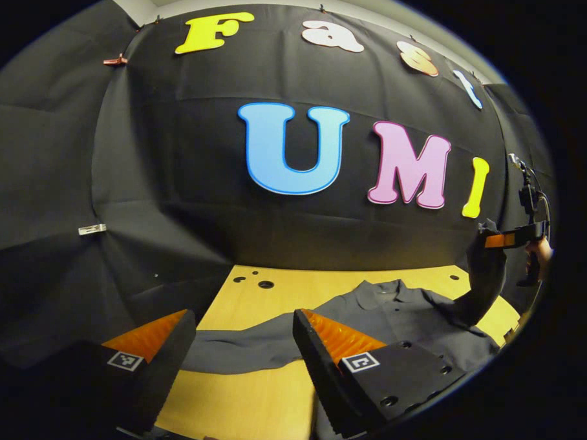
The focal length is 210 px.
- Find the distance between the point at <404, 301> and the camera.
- 57.6 centimeters.
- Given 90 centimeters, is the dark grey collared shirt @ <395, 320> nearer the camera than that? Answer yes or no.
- Yes.
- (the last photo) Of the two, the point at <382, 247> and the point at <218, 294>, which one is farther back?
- The point at <382, 247>.
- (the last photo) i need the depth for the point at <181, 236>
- 64.8 centimeters.
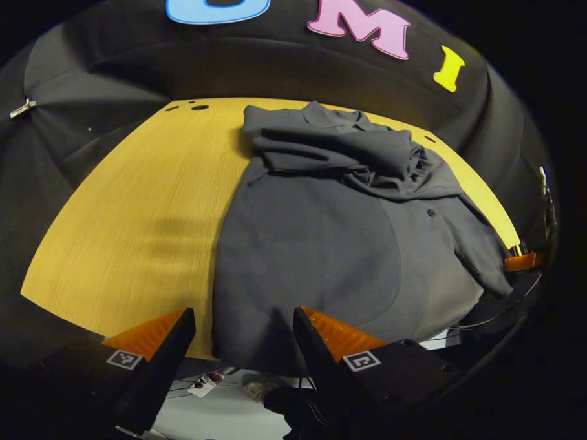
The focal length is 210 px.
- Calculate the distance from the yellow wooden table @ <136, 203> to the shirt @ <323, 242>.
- 22.2 centimeters.
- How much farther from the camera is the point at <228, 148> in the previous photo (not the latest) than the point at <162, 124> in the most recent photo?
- 19.0 centimeters.
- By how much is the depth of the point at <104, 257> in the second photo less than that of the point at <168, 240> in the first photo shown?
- 47.5 centimeters.
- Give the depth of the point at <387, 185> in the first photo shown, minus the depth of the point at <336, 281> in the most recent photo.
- 45.7 centimeters.
